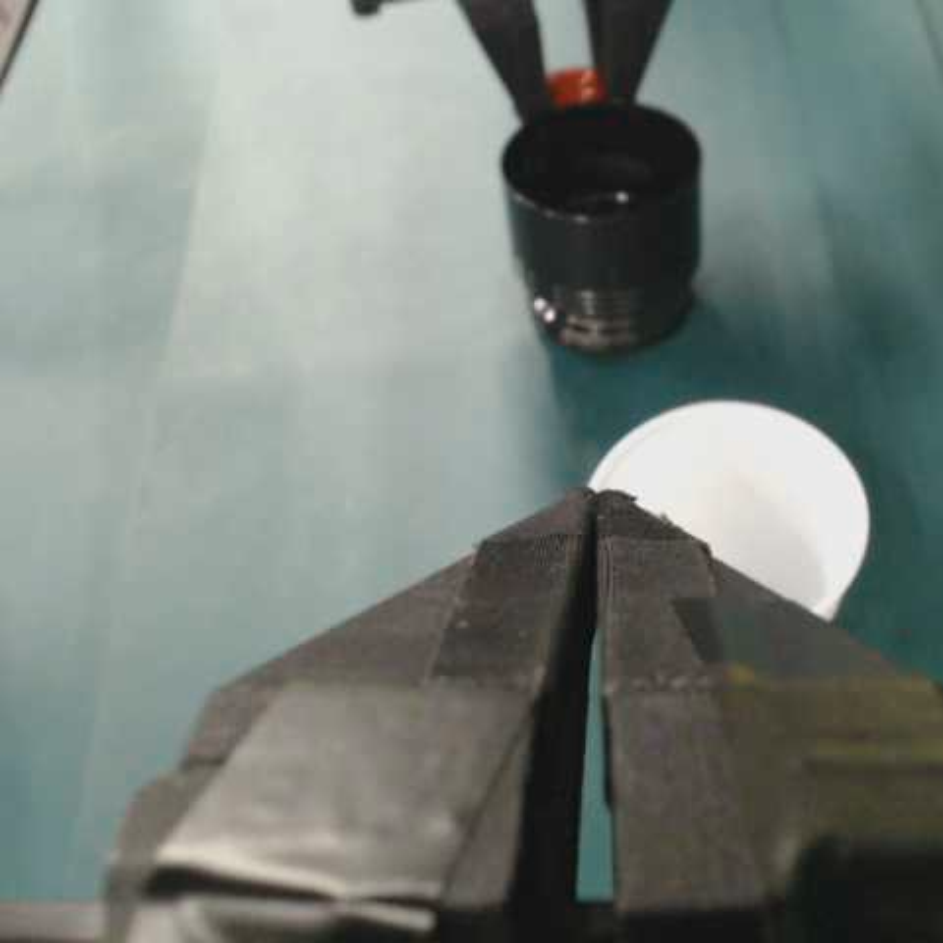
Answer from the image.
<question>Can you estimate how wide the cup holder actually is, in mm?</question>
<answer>62 mm</answer>
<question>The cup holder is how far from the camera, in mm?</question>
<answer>381 mm</answer>
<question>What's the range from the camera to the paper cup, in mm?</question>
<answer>366 mm</answer>
